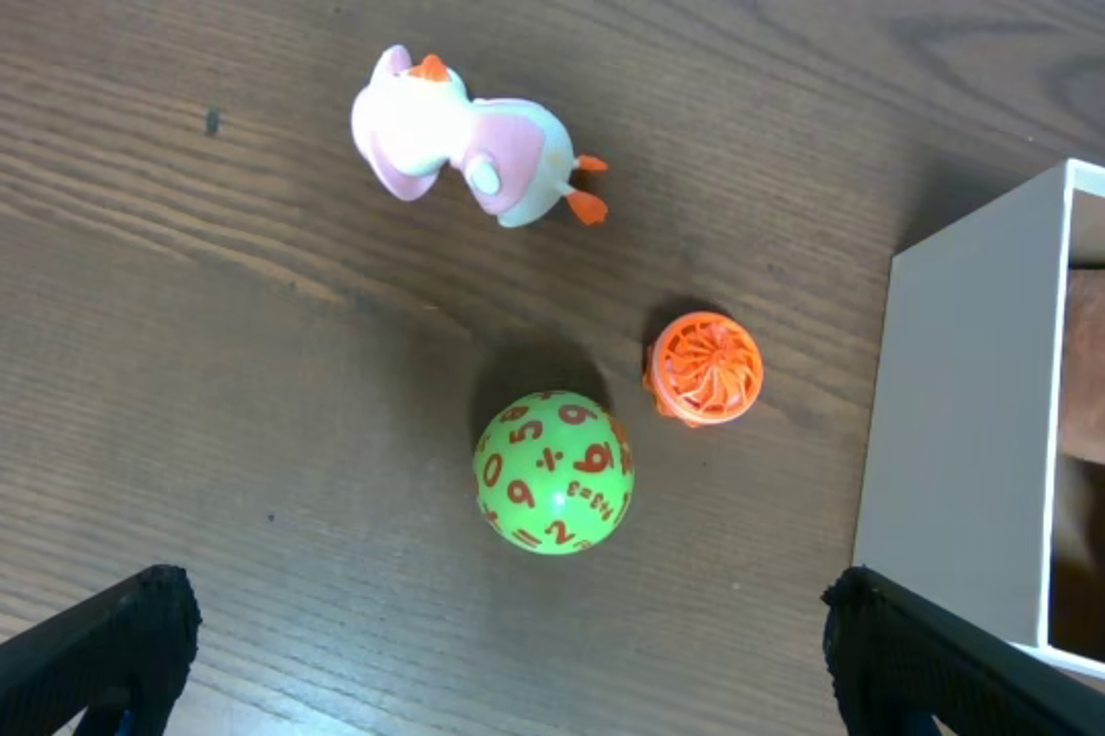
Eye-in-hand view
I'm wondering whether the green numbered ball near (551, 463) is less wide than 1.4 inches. no
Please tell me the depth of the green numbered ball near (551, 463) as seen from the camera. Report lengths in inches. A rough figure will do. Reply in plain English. The z-distance from the camera to the green numbered ball near (551, 463) is 10 inches.
